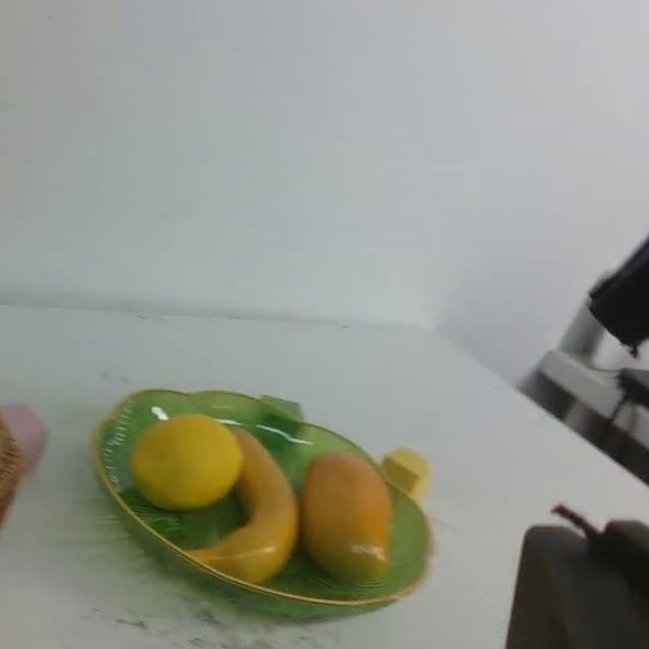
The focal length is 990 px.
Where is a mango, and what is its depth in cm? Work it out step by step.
Position in the image: (347, 504)
Endpoints: (301, 517), (391, 517)
Apparent span = 391 - 301 = 90 px
True span ≈ 5.8 cm
Distance from the camera = focal length * true span / apparent span = 990 * 5.8 / 90 = 63.8 cm
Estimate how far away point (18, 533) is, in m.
0.592
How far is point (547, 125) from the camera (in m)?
1.071
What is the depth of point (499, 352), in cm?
125.6
